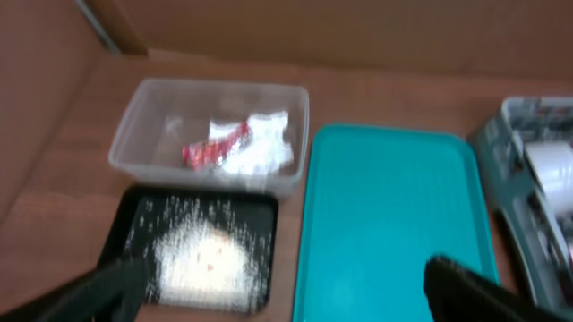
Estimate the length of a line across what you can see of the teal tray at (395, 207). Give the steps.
True span ≈ 30.4 cm
Edges: (303, 223), (487, 223)
Span in pixels = 487 − 303 = 184 px
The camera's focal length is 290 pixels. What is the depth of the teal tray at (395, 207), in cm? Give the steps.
Depth = focal length × true span ÷ span in pixels = 290 × 30.4 ÷ 184 = 47.9 cm
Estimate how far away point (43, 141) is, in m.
0.596
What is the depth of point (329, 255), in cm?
46.7
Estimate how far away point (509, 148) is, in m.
0.464
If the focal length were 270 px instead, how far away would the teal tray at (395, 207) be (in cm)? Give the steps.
Depth = focal length × true span ÷ span in pixels = 270 × 30.4 ÷ 184 = 44.6 cm
